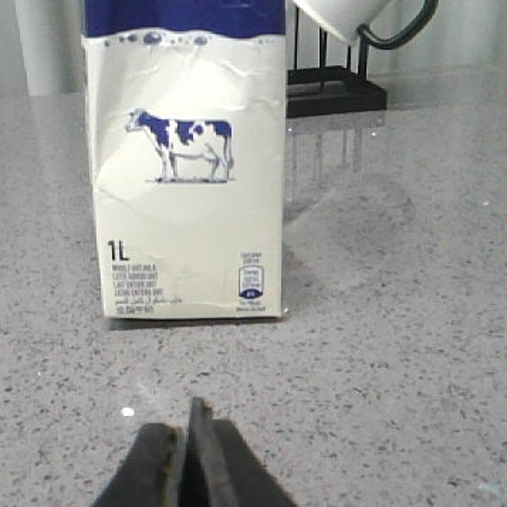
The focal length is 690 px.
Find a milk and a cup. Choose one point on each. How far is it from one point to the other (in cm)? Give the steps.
Milk: pixel (186, 77), depth ≈ 24.5 cm
Cup: pixel (347, 24), depth ≈ 54.1 cm
Difference across the image ≈ 18.7 cm
Depth difference = 54.1 − 24.5 = 29.6 cm
Straight-line distance = √(difference across the image² + depth difference²) = √(18.7² + 29.6²) = 35.0 cm
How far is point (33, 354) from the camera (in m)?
0.281
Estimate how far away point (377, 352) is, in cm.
26.5
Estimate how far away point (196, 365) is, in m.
0.265
